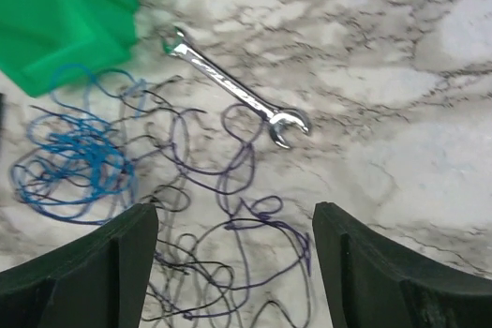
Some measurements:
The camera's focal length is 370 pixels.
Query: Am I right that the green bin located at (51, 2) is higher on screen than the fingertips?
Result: yes
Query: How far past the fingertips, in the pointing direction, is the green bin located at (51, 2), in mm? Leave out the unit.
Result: 279
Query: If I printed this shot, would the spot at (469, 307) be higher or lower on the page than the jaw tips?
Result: lower
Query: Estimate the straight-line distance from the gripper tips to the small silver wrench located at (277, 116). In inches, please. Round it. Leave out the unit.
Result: 5
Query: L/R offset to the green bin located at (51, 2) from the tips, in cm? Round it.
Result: left: 19
